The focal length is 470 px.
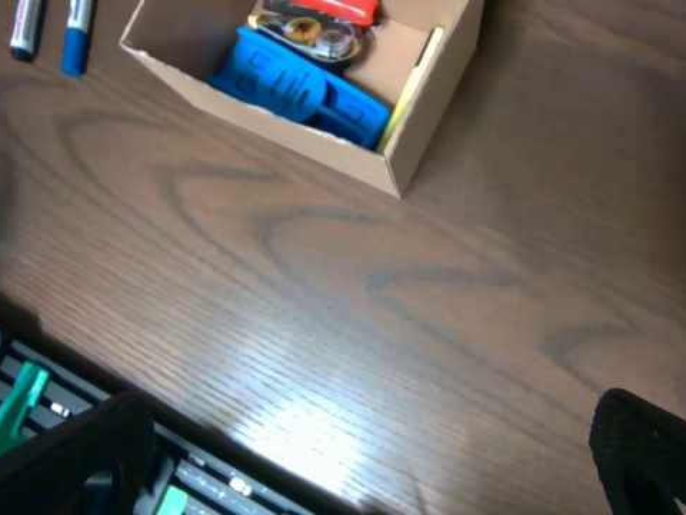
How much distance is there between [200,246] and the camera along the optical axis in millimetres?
380

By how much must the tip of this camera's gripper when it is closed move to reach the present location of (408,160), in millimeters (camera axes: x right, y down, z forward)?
(39, -99, 213)

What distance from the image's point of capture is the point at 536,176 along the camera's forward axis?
0.333m

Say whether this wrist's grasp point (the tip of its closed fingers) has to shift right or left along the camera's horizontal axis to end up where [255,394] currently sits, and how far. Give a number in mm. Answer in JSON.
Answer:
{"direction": "left", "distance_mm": 72}

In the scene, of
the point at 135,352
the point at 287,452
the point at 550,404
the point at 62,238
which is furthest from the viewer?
the point at 62,238

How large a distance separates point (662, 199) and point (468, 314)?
159mm

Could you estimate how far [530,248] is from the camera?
32.8 centimetres

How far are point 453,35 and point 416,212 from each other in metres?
0.129

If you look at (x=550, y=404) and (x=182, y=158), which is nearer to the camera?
(x=550, y=404)

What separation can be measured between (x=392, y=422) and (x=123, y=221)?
0.892ft

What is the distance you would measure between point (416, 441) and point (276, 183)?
0.222m

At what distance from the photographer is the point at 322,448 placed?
1.126 ft

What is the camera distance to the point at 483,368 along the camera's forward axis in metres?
0.326

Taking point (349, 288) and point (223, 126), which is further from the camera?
point (223, 126)

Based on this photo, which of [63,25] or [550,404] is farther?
[63,25]

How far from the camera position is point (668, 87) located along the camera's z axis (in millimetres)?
320

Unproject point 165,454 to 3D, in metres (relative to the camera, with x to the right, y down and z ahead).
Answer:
(-0.129, 0.143, 0.343)

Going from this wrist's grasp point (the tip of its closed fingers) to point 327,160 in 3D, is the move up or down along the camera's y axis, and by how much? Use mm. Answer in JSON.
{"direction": "up", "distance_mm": 106}

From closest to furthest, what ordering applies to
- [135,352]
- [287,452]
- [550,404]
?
[550,404] → [287,452] → [135,352]

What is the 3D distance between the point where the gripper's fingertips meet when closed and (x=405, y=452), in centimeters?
26.2

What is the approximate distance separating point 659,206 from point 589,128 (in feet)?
0.245

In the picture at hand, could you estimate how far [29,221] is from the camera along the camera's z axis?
41.5 cm

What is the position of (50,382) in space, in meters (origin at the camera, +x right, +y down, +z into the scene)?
(-0.227, 0.098, 0.372)

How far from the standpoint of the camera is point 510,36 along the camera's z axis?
0.347m

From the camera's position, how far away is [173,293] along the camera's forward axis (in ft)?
1.246

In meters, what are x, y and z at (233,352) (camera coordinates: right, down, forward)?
(-0.084, 0.074, 0.365)

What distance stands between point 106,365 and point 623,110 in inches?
17.54
